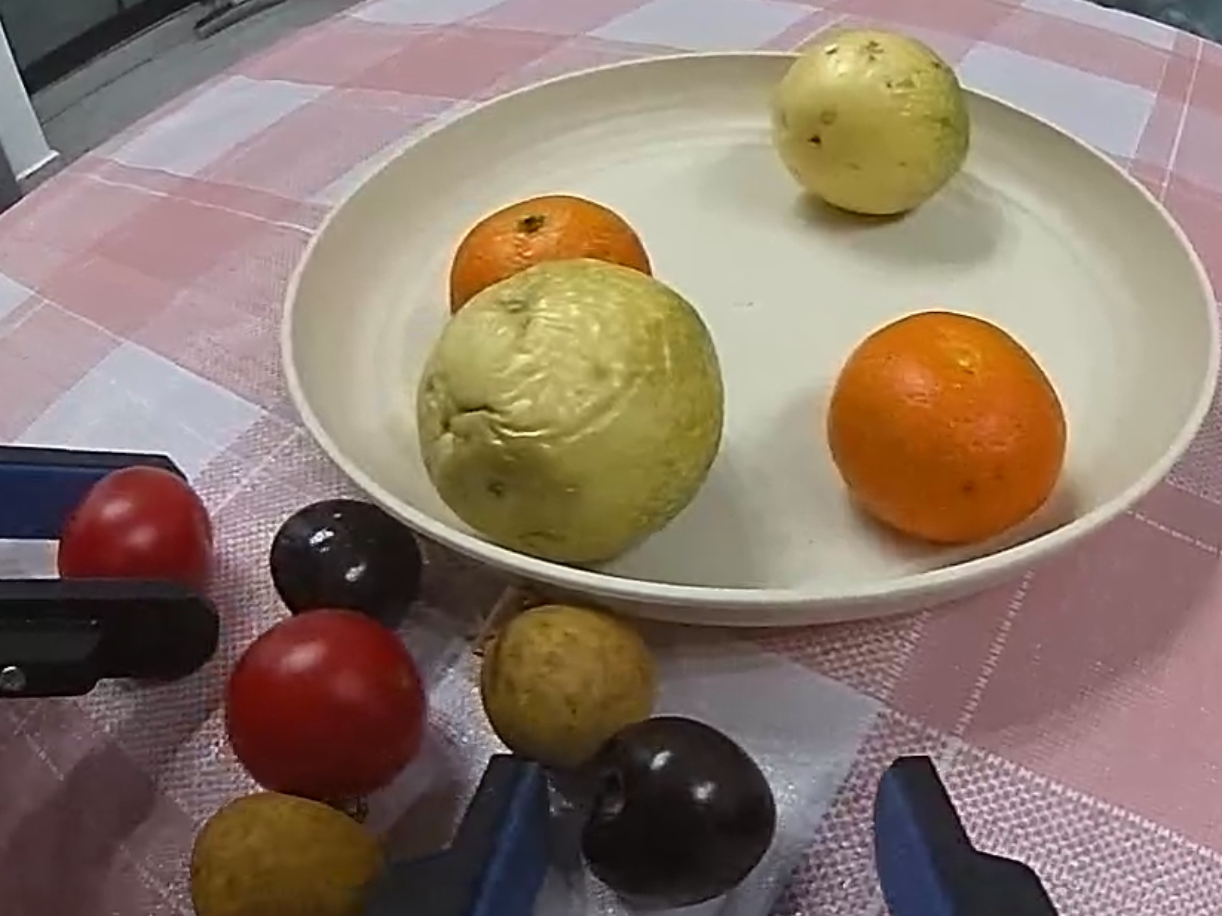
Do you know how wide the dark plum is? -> approximately 25 mm
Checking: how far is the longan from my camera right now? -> approximately 101 mm
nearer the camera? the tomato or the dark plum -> the dark plum
